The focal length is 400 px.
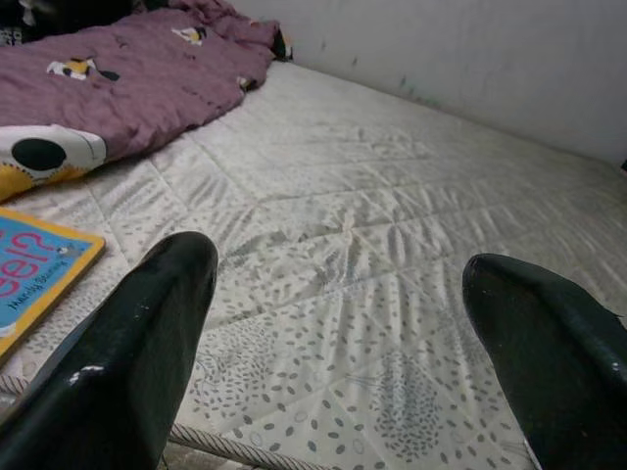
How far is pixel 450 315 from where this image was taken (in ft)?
1.58

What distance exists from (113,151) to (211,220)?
16.8 cm

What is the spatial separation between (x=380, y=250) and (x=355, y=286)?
0.10 metres

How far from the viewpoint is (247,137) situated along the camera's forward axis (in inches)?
30.55

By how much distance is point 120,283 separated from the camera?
72mm

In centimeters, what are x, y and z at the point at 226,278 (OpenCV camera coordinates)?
(-9.8, 5.0, 43.7)

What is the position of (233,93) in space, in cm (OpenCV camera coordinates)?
(-19.0, -32.3, 91.1)

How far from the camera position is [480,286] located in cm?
9.5

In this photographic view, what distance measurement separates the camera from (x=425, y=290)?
1.682 ft

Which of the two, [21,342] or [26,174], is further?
[26,174]

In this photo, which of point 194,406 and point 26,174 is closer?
point 194,406

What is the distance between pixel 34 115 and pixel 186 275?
0.66 metres

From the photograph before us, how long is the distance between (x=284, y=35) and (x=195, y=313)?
1510 millimetres

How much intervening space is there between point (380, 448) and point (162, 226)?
1.128 feet

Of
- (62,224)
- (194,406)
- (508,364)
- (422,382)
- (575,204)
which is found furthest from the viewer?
(575,204)

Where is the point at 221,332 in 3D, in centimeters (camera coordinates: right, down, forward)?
(-8.9, 9.4, 37.4)

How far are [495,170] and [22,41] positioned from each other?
4.611 feet

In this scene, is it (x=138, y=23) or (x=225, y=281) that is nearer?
(x=225, y=281)

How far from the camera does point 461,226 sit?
0.70 m

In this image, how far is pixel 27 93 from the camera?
2.059 ft

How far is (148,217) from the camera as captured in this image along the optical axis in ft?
1.60

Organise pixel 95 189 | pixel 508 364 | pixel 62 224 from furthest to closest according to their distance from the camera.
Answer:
pixel 95 189 > pixel 62 224 > pixel 508 364

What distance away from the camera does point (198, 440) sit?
11.35 inches
